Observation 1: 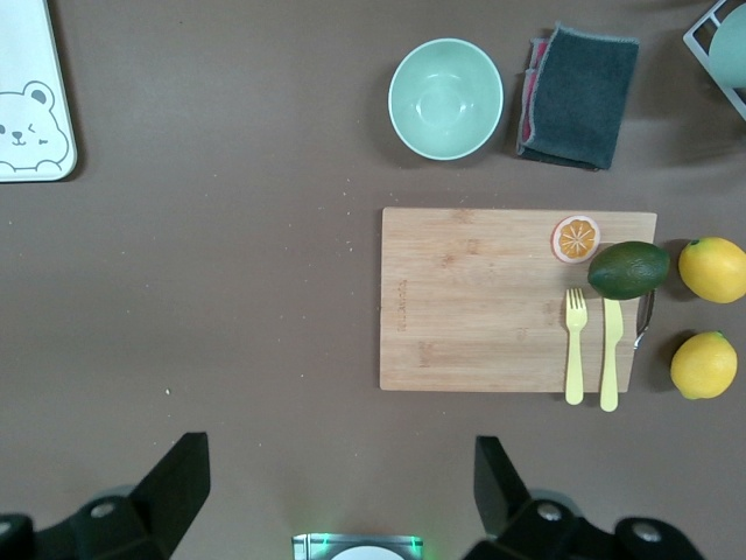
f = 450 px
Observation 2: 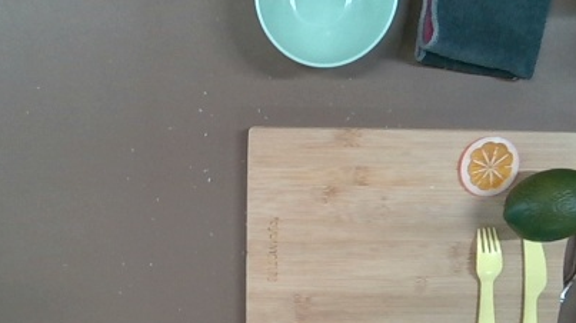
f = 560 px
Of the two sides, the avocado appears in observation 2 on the right.
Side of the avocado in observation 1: right.
